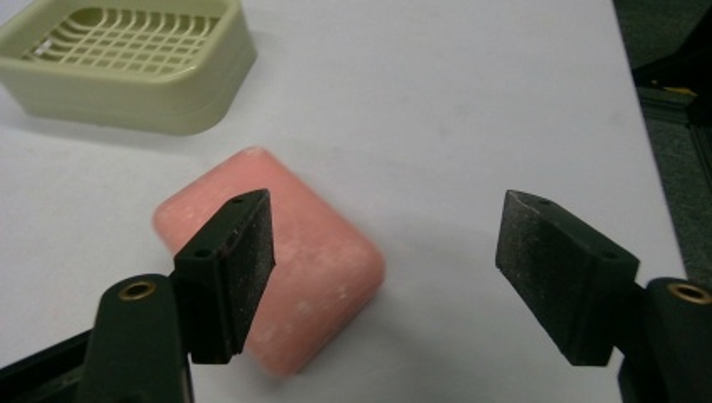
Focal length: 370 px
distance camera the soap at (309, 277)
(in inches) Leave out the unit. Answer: 5.2
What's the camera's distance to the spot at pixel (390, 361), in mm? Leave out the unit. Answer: 130
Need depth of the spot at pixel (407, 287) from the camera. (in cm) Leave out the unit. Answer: 14.5
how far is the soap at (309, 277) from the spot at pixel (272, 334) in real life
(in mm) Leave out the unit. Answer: 23
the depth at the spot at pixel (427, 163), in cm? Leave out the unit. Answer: 17.8
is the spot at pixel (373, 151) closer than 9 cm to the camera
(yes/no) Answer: No
